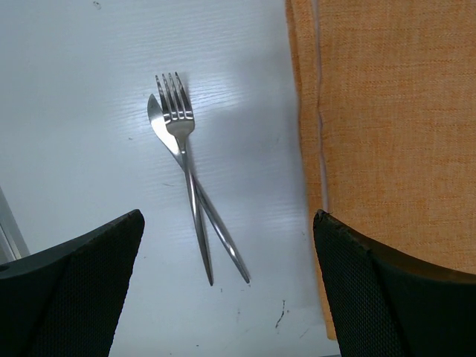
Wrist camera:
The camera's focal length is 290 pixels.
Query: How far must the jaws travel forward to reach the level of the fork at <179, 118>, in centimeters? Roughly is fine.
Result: 13
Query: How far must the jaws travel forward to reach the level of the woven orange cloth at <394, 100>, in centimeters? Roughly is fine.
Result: 13
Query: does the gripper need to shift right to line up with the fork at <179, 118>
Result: no
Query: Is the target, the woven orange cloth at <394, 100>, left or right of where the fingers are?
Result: right
